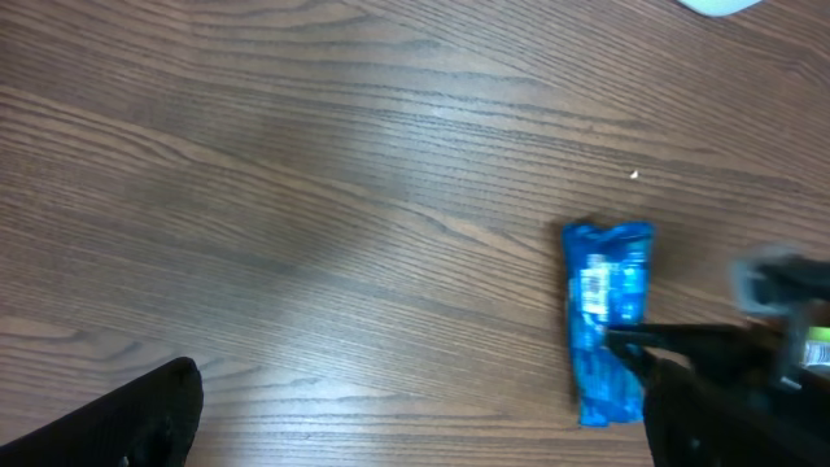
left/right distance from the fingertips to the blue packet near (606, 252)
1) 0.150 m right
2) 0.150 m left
1
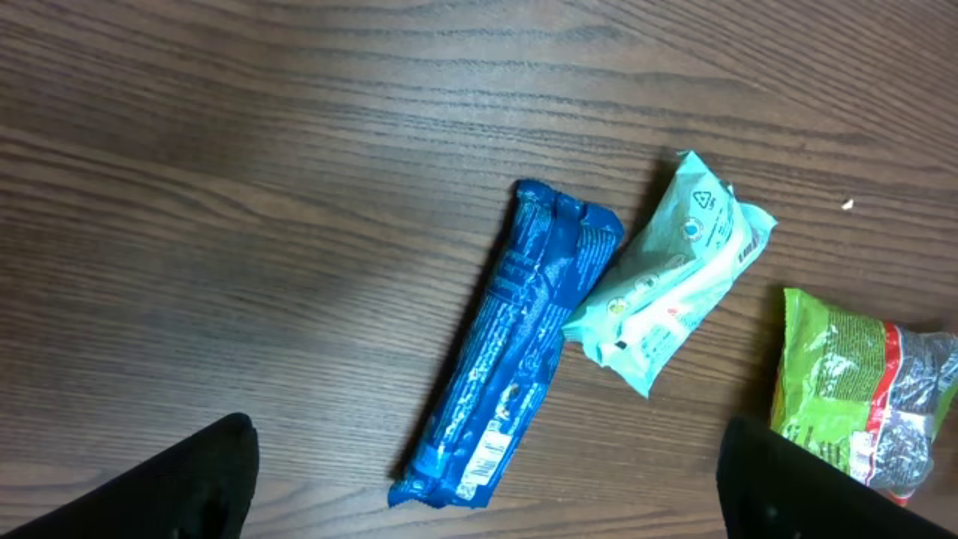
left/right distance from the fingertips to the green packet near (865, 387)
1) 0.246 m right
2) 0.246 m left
1
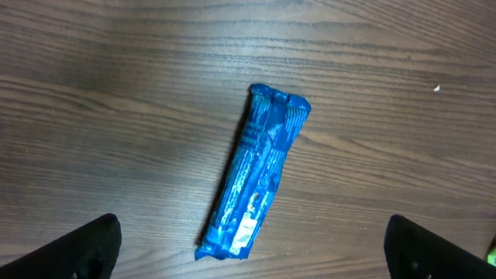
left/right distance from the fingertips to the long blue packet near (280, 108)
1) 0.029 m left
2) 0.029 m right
2
